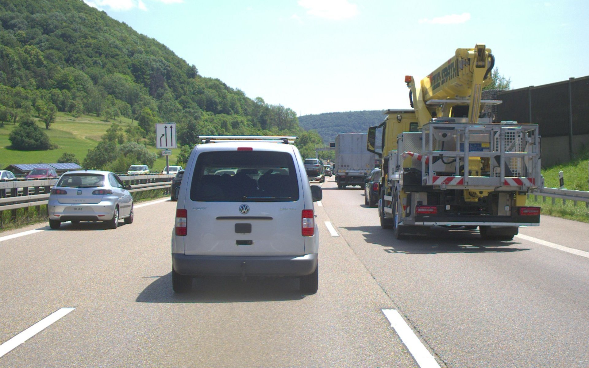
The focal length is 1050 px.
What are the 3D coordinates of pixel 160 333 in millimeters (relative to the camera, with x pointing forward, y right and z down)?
(9537, -1197, 1385)

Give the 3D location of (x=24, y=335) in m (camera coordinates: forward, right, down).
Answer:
(9.43, -2.40, 1.38)

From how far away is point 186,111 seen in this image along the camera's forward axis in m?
65.2

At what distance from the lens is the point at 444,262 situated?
1668 centimetres

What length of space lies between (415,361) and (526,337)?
1.62 m

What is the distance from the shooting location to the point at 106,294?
12.4 meters

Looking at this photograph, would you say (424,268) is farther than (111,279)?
Yes

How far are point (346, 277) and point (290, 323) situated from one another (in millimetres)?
4132

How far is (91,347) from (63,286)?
4.59m

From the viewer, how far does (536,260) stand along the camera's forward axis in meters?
17.0

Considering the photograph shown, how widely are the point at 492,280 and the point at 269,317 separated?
4.66 m

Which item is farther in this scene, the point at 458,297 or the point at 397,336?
the point at 458,297

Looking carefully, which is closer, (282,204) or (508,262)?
(282,204)

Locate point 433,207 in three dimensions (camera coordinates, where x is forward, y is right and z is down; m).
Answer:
(19.08, 2.57, 0.49)

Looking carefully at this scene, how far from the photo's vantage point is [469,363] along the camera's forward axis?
8.12 metres

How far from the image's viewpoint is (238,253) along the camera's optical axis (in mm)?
11632

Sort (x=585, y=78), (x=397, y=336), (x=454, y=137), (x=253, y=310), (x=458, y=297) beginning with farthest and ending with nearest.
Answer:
(x=585, y=78), (x=454, y=137), (x=458, y=297), (x=253, y=310), (x=397, y=336)

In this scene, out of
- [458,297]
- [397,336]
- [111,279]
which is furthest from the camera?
[111,279]

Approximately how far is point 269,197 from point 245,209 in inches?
15.0

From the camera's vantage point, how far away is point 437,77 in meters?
24.1

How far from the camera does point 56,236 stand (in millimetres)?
22306

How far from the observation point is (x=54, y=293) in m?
12.6

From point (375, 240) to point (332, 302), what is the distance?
955cm
